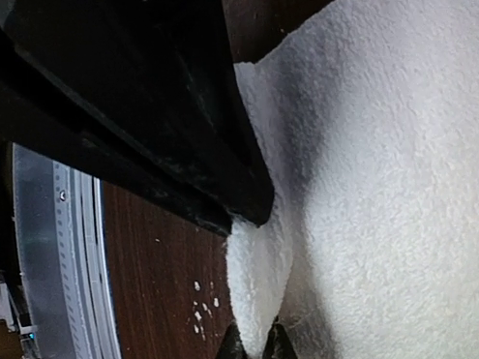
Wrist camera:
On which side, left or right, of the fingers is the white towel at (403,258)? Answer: Right.
